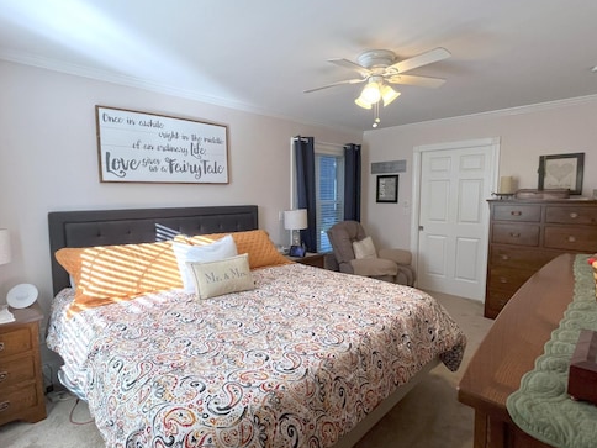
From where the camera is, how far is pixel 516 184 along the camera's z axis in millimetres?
3861

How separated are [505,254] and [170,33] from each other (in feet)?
12.1

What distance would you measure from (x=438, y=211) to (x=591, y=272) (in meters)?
3.08

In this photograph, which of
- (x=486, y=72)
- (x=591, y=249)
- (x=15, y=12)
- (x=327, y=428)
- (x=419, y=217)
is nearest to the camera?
(x=327, y=428)

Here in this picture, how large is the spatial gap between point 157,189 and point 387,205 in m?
3.40

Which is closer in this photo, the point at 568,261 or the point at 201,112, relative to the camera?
the point at 568,261

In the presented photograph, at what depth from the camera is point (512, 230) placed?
360cm

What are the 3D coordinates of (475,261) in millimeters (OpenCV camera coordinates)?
(2243, 472, 4374)

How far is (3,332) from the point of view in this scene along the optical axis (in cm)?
188

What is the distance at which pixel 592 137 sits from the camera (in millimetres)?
3509

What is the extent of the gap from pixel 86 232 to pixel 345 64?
7.29 ft

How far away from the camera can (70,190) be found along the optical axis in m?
2.47

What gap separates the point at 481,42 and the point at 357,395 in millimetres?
2230

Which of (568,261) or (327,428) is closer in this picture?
(327,428)

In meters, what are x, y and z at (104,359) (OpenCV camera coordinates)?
(-0.88, 0.62, 1.48)

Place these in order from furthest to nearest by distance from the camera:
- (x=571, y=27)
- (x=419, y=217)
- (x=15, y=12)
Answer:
(x=419, y=217) > (x=571, y=27) > (x=15, y=12)

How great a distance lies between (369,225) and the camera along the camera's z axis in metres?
5.37

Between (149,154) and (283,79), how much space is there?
4.31ft

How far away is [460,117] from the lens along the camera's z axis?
4.30 m

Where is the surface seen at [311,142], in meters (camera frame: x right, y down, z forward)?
(0.15, -1.03, 4.24)

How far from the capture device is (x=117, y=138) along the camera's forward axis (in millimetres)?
2664

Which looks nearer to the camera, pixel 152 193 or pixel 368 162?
pixel 152 193

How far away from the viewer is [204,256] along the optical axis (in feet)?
8.28
